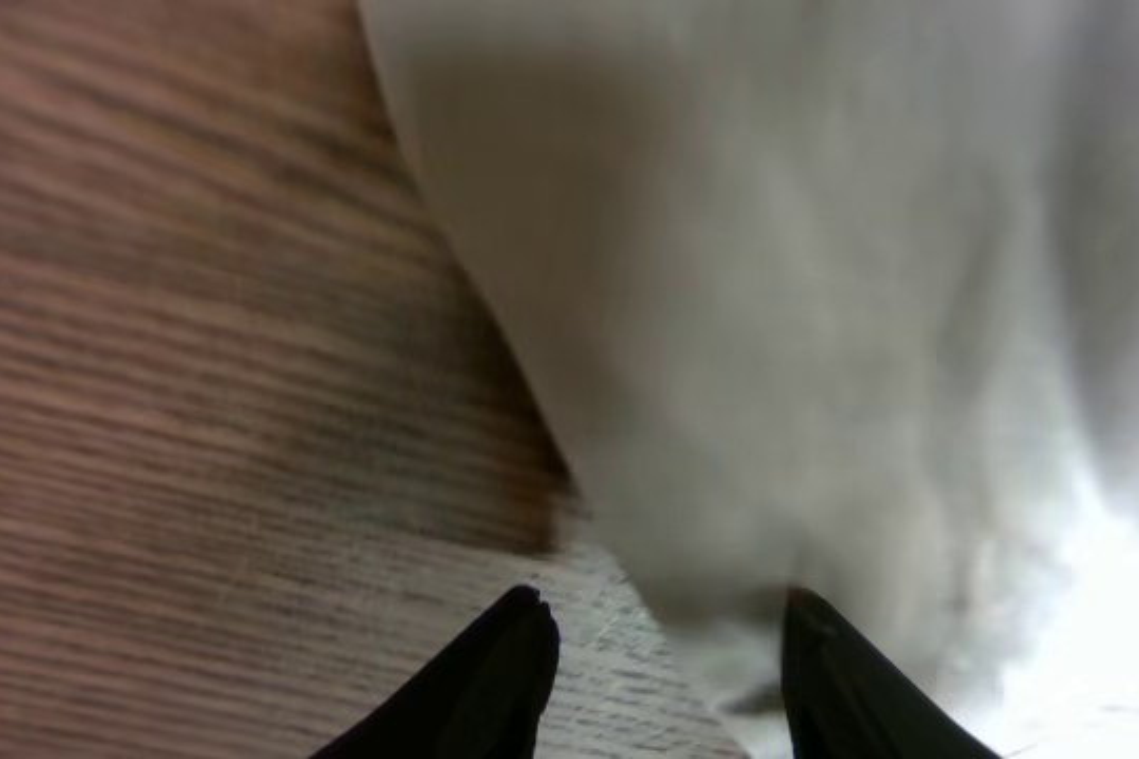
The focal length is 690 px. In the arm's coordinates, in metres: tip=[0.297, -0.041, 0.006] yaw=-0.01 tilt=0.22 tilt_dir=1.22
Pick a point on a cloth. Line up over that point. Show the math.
Cloth: pixel (899, 254)
Spot straight below the gripper: (656, 567)
Offset right in the image ≈ 0.037 m
Offset up in the image ≈ 0.049 m
Image right, in the arm's axes = (cos(yaw), sin(yaw)) = (cos(-0.01), sin(-0.01)) = (1.000, -0.010)
Image up, in the arm's axes = (-sin(yaw), cos(yaw)) = (0.010, 1.000)
Move = offset right * image right + offset up * image up = 0.037 * (1.000, -0.010) + 0.049 * (0.010, 1.000) = (0.037, 0.049) m
Target = tip + move = (0.297, -0.041) + (0.037, 0.049) = (0.334, 0.008) m
Length of the move = sqrt(0.037^2 + 0.049^2) = 0.061 m
Lined up to begin with (within 0.02 m)? 0.061 >= 0.02, so no
